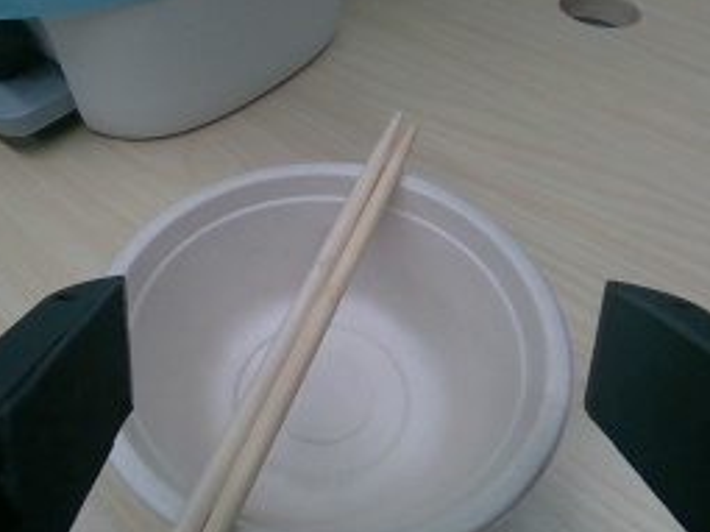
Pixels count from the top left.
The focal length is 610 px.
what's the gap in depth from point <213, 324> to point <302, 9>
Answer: 9.6 centimeters.
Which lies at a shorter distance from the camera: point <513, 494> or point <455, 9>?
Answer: It's point <513, 494>.
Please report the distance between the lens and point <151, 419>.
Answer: The camera is 15.9 centimeters from point <151, 419>.
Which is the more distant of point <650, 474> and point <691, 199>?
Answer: point <691, 199>
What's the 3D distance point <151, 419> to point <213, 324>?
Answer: They're about 4.9 centimeters apart.
